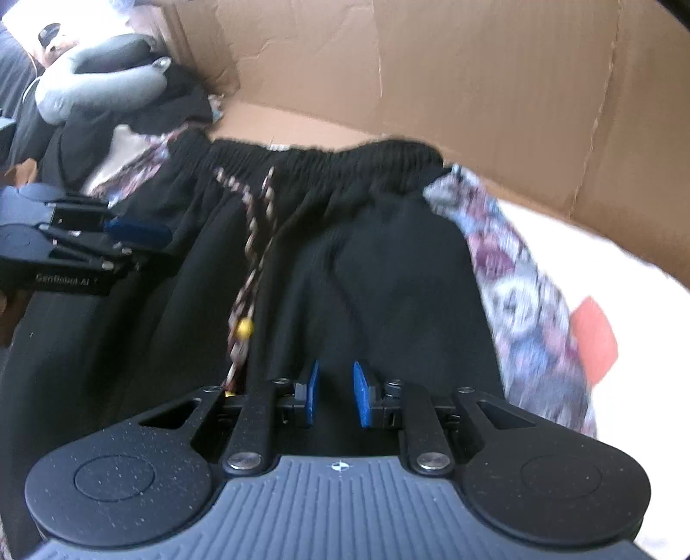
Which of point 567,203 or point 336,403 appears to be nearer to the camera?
point 336,403

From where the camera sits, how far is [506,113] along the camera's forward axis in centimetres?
19.1

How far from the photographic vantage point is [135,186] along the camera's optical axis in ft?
0.985

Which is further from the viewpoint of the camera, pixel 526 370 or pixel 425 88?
pixel 425 88

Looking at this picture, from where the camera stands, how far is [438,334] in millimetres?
154

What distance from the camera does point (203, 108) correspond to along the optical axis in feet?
1.326

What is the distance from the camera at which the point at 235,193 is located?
212 millimetres

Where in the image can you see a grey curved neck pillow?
[99, 82]

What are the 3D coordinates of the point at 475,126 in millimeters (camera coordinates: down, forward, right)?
(-138, 223, 110)

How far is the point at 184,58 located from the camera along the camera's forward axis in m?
0.425

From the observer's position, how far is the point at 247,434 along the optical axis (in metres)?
0.066

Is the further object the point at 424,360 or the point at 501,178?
the point at 501,178

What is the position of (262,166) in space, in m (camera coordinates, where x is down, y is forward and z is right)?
(-0.097, 0.228, -0.061)

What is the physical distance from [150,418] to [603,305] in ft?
0.760

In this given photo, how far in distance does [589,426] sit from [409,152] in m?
0.201

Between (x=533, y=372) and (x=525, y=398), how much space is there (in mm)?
12

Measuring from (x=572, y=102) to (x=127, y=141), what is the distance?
49.5 cm

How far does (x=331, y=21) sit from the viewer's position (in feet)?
0.762
